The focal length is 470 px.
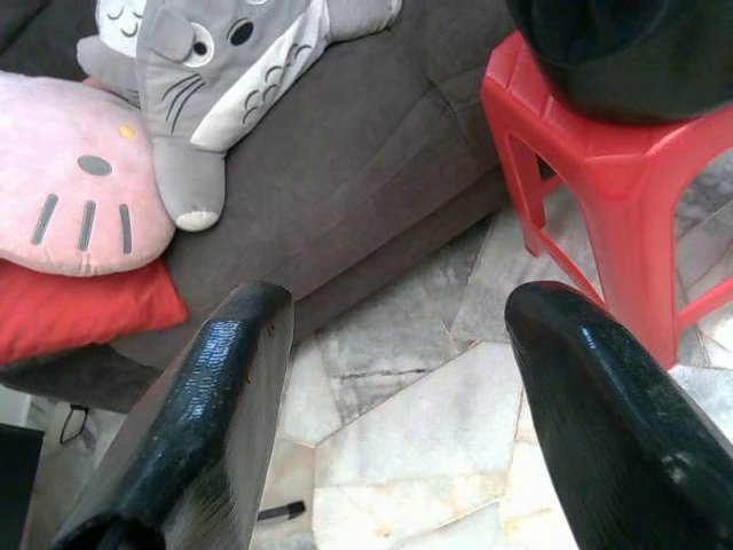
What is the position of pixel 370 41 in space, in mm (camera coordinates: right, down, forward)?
(-2, -344, 693)

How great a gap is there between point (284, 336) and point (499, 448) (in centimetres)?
70.5

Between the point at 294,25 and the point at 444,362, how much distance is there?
1.929 feet

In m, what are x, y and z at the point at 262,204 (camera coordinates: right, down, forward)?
(-0.157, -0.099, 0.675)

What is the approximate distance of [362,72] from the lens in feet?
2.167

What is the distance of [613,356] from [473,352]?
765 mm

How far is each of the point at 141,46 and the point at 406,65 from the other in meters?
0.363

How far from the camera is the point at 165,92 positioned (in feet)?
2.098

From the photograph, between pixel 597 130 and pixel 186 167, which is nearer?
pixel 597 130

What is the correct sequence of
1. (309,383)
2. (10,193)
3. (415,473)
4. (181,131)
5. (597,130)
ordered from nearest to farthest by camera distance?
(597,130) → (10,193) → (181,131) → (415,473) → (309,383)

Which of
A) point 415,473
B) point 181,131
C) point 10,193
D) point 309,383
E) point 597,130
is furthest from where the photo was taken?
point 309,383

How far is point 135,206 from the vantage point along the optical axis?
25.04 inches

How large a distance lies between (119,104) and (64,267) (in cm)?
29.0

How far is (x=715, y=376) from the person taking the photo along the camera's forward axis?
620 mm

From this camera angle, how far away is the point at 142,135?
0.690 metres

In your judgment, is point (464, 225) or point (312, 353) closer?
point (464, 225)

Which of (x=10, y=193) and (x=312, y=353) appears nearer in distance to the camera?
(x=10, y=193)

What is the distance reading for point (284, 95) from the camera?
2.302ft

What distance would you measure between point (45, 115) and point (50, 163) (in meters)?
0.091

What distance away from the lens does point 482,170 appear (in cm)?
69.5

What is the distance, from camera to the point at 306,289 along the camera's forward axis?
777mm

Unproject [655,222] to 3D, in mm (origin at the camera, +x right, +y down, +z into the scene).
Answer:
(262, -46, 430)

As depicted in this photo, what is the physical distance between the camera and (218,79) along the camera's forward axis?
2.106ft
